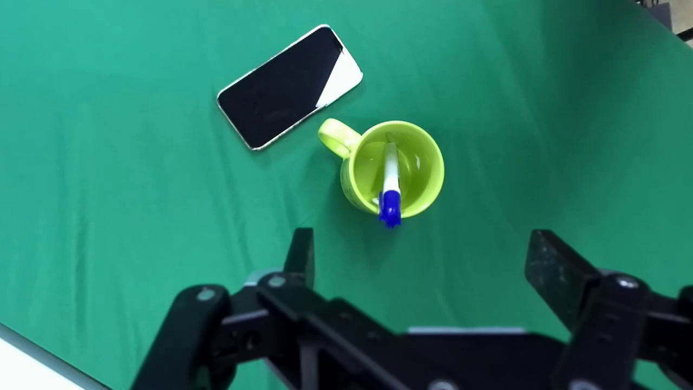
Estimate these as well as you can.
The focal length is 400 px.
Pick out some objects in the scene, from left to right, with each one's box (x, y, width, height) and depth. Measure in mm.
1. smartphone: [217, 25, 146, 125], 429 mm
2. lime green mug: [318, 119, 126, 99], 398 mm
3. blue and white marker: [378, 142, 23, 87], 333 mm

